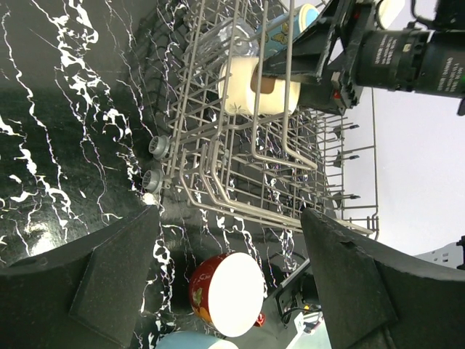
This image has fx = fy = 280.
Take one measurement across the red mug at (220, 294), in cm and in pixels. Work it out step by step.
True size: about 11.5 cm
Edges: (189, 295), (264, 294)
Size in the image = sqrt((264 - 189)^2 + (295 - 294)^2) = 75 px
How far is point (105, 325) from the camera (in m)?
0.09
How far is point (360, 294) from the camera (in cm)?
8.1
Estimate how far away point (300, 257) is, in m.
0.66
